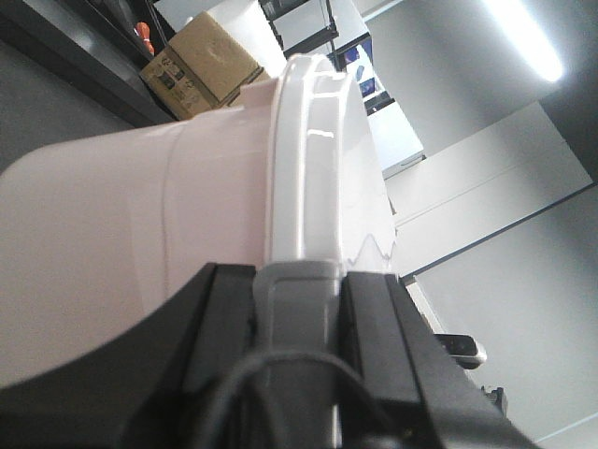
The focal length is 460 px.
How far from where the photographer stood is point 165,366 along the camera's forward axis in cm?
7.1

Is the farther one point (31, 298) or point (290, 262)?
point (31, 298)

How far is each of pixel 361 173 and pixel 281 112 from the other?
7.8cm

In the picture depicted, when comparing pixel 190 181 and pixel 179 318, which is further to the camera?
pixel 190 181

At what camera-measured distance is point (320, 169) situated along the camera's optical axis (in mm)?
117

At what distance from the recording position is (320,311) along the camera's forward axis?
0.098 meters

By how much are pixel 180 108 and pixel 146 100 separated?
0.211 meters

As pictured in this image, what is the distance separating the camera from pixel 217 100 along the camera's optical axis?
4.156ft

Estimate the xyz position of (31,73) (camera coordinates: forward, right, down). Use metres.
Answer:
(0.796, -0.439, -0.224)

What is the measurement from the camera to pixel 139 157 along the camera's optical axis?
155 mm

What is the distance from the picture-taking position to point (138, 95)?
1.042 metres

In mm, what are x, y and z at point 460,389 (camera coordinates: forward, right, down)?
(73, 27, 29)

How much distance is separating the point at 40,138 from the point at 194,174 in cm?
68.9

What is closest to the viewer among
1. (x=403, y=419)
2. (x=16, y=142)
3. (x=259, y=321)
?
(x=403, y=419)

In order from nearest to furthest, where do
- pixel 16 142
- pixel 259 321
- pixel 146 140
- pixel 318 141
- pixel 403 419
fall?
1. pixel 403 419
2. pixel 259 321
3. pixel 318 141
4. pixel 146 140
5. pixel 16 142

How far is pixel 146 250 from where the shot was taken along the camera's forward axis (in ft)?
0.469

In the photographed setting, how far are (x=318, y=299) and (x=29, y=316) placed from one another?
0.337ft

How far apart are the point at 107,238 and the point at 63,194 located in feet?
0.083

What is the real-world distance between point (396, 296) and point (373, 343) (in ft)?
0.061

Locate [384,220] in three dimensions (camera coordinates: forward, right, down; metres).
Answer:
(0.242, 0.051, 0.009)

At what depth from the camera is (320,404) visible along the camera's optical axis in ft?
0.268

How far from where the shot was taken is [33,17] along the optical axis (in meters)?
0.726

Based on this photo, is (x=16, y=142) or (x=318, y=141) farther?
(x=16, y=142)
